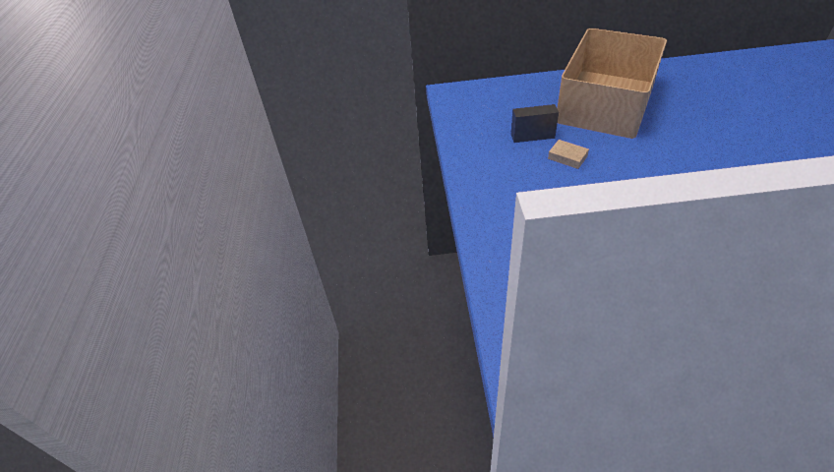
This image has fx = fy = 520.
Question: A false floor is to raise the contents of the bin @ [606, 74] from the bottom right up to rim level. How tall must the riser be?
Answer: roughly 89 mm

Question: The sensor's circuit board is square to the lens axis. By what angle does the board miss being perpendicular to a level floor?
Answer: roughly 47°

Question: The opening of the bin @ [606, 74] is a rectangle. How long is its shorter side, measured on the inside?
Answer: roughly 139 mm

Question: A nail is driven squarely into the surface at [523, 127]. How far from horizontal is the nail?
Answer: roughly 0°

